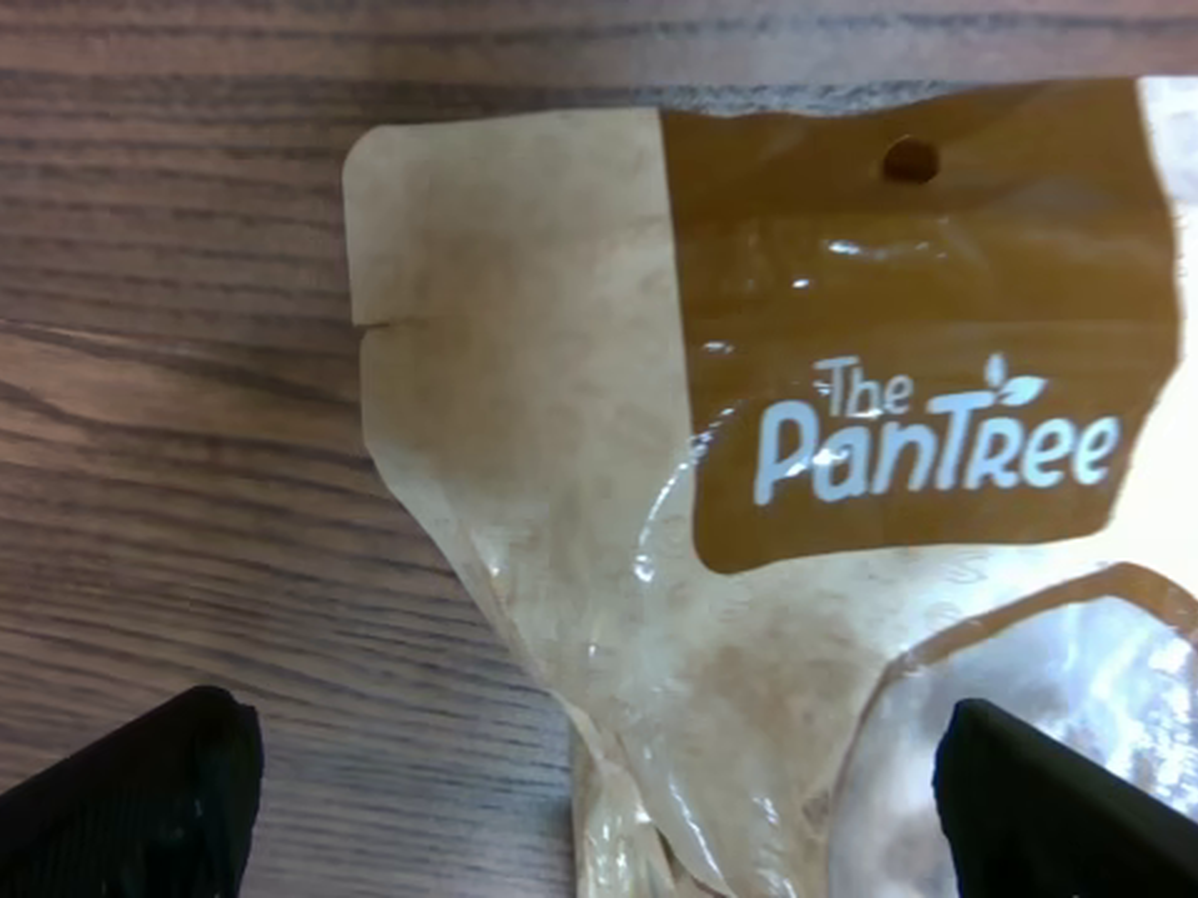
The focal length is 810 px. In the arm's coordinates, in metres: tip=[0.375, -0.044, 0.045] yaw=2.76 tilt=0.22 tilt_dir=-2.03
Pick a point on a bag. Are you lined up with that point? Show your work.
Bag: at (857, 395)
Spot straight below the gripper: (581, 569)
Error right in the image ≈ 0.033 m
Error up in the image ≈ 0.039 m
Image right, in the arm's axes = (cos(yaw), sin(yaw)) = (cos(2.76), sin(2.76)) = (-0.928, 0.372)
Image up, in the arm's axes = (-sin(yaw), cos(yaw)) = (-0.372, -0.928)
Move = error right × image right + error up × image up = 0.033 × (-0.928, 0.372) + 0.039 × (-0.372, -0.928) = (-0.045, -0.024) m
Goal = tip + move = (0.375, -0.044) + (-0.045, -0.024) = (0.330, -0.068) m
Length of the move = √((-0.045)² + (-0.024)²) = 0.051 m
Lined up (within 0.02 m)? 0.051 ≥ 0.02, so no
